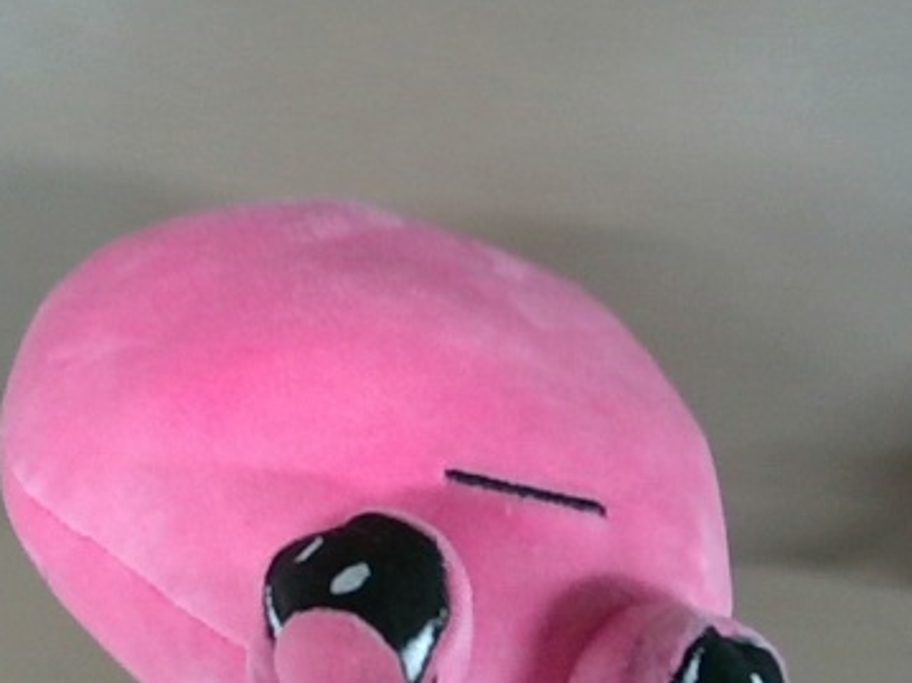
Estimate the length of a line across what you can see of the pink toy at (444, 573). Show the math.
True span ≈ 12.5 cm
Edges: (137, 677), (715, 482)
Span in pixels = √((715 - 137)² + (677 - 482)²) = 610 px
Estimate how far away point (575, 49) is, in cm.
41.9
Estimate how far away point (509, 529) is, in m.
0.181
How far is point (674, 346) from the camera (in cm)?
46.1
